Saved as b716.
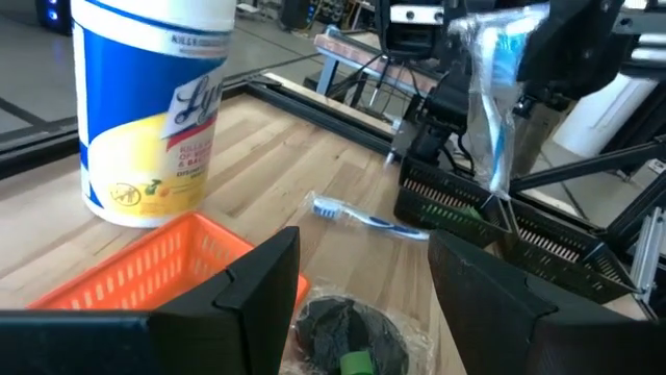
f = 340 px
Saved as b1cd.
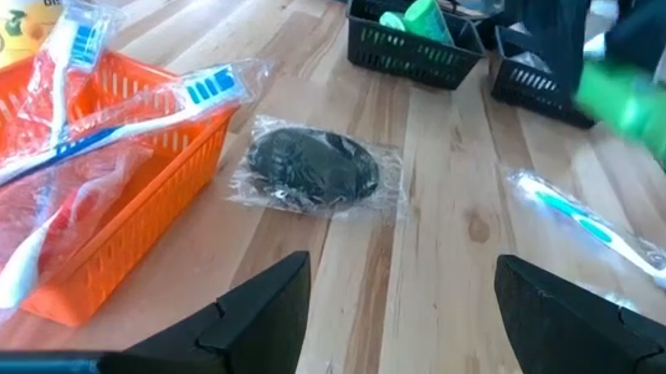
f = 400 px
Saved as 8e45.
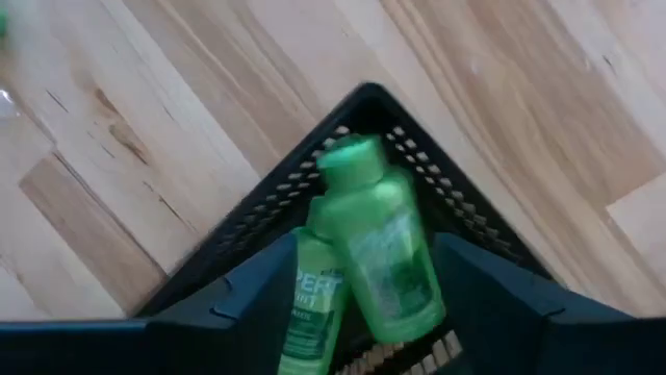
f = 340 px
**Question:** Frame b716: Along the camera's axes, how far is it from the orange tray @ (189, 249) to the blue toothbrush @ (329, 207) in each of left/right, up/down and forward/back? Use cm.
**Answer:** 10.9 centimetres to the right, then 2.6 centimetres up, then 14.1 centimetres forward

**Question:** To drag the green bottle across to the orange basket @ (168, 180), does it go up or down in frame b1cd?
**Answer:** down

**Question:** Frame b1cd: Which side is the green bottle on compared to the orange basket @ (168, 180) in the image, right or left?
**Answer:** right

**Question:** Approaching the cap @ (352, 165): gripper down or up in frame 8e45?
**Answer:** up

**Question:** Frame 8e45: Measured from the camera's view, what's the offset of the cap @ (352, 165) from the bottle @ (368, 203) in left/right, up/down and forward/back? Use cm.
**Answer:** 0.7 centimetres to the left, then 1.5 centimetres up, then 0.6 centimetres back

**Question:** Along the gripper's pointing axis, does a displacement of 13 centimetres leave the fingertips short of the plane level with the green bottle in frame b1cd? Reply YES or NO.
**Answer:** NO

